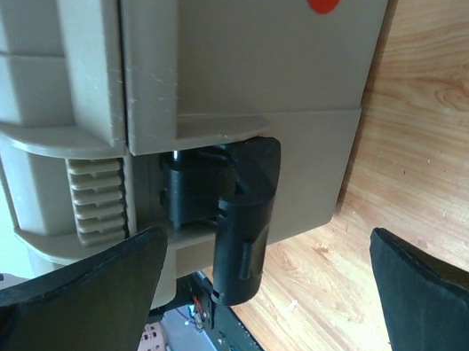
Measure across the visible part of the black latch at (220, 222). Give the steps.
Actual span ≈ 7.1 cm
Edge pixels: (220, 145), (220, 302)
Apparent span = 302 - 145 = 157 px
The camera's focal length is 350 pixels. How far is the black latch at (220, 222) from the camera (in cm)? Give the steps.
Distance from the camera = focal length * actual span / apparent span = 350 * 7.1 / 157 = 15.8 cm
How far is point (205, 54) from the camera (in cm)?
15.9
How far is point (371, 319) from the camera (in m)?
0.286
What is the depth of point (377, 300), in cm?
27.7
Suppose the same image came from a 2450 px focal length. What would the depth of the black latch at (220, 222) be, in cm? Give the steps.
Distance from the camera = focal length * actual span / apparent span = 2450 * 7.1 / 157 = 110.8 cm
